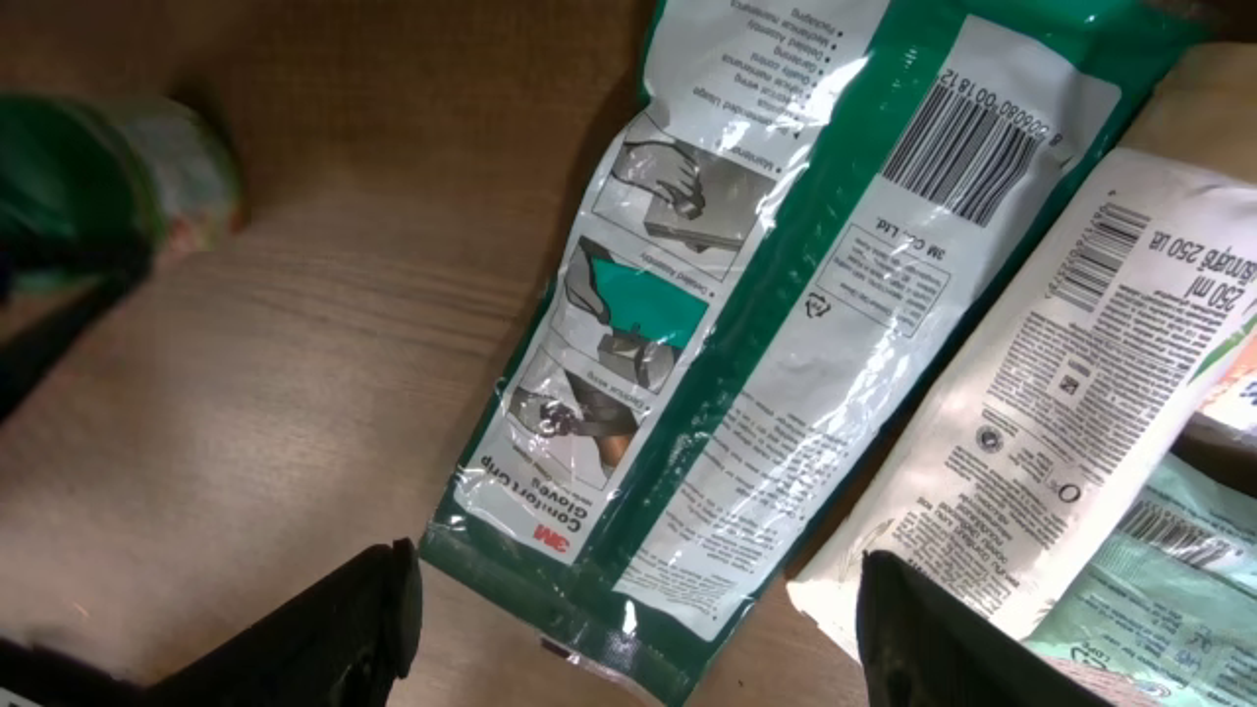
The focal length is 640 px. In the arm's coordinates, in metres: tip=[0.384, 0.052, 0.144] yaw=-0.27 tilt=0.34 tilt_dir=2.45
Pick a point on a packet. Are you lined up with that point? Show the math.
Packet: pixel (861, 146)
Where the gripper would land: (748, 344)
Gap right in the picture ~ 0.031 m
Gap up in the picture ~ 0.065 m
Picture right, in the arm's axes = (cos(yaw), sin(yaw)) = (cos(-0.27), sin(-0.27)) = (0.964, -0.267)
Picture up, in the arm's axes = (-sin(yaw), cos(yaw)) = (0.267, 0.964)
Move = gap right * picture right + gap up * picture up = 0.031 * (0.964, -0.267) + 0.065 * (0.267, 0.964) = (0.047, 0.054) m
Goal = tip + move = (0.384, 0.052) + (0.047, 0.054) = (0.431, 0.106) m
Distance to move = sqrt(0.047**2 + 0.054**2) = 0.072 m
Lined up (within 0.02 m)? 0.072 >= 0.02, so no
